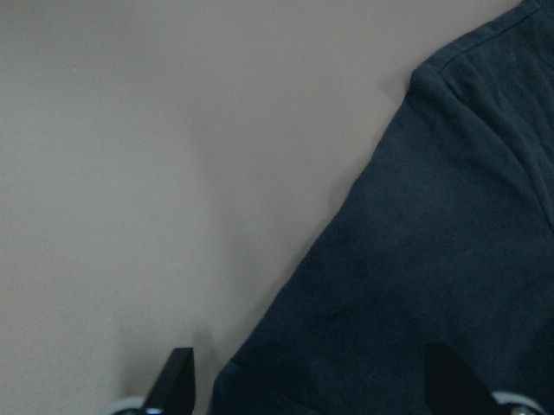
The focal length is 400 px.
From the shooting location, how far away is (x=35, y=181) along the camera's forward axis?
18.3 centimetres

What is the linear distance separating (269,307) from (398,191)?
0.098 metres

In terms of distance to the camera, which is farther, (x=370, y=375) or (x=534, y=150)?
(x=534, y=150)

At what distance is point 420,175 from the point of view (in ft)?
0.749

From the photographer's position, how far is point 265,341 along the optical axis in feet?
0.557

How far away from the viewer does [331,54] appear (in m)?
0.261

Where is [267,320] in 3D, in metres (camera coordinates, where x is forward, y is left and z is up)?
(0.173, 0.004, -0.048)

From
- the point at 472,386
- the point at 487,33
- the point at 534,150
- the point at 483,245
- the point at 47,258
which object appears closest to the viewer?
the point at 472,386

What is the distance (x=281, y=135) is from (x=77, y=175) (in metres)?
0.105

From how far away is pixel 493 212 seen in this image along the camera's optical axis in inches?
8.86

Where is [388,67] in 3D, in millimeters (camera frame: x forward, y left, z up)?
(266, -73, 94)

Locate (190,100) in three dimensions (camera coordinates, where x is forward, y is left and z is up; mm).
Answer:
(221, 48, 60)

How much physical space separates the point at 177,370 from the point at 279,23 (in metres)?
0.223

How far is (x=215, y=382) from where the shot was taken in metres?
0.160

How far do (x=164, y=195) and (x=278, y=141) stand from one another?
0.068 meters

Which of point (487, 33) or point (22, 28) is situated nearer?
point (22, 28)

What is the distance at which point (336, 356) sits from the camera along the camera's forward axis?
177 millimetres

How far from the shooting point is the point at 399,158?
0.760 ft

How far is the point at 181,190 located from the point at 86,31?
11.4cm

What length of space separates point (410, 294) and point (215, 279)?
0.093 metres

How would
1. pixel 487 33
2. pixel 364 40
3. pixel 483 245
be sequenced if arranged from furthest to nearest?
pixel 487 33 > pixel 364 40 > pixel 483 245

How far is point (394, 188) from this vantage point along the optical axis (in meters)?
0.221

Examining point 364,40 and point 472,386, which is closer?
point 472,386
